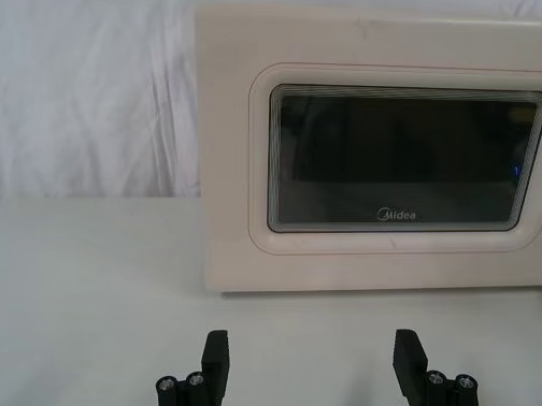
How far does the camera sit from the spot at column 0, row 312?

38.0 cm

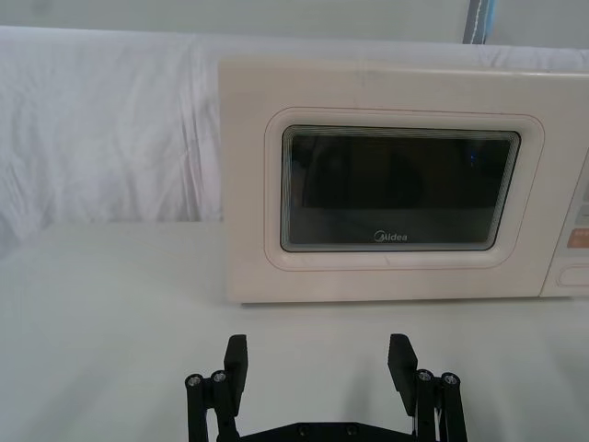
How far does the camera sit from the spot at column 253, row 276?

36.5 cm

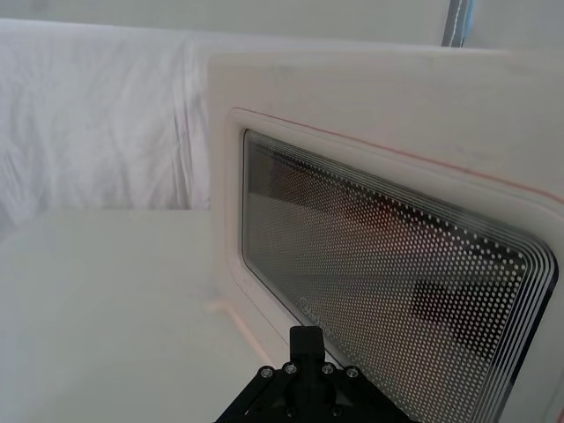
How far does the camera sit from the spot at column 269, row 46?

61.2 cm

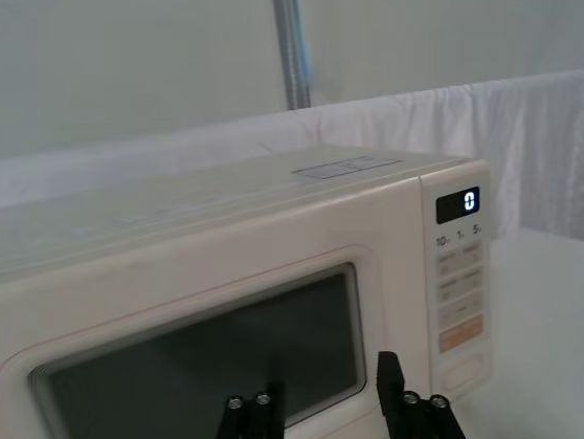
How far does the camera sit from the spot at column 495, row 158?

85.6 cm

